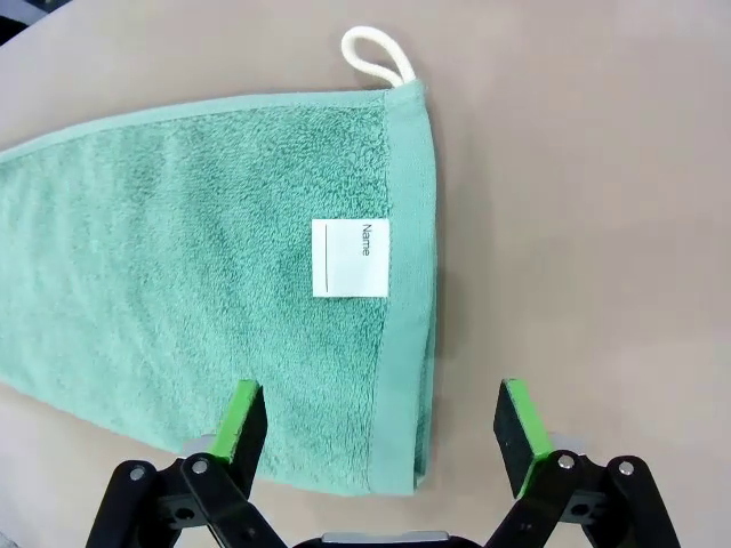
**How far from the camera would you say the white name tag is? Give it in m. Return JSON.**
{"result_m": 0.171}

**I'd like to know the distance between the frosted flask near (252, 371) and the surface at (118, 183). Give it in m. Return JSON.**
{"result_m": null}

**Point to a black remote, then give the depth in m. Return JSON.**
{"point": null, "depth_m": null}

**Tell me the distance from the viewpoint to the surface at (319, 477). Give it in m. Return JSON.**
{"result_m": 0.194}

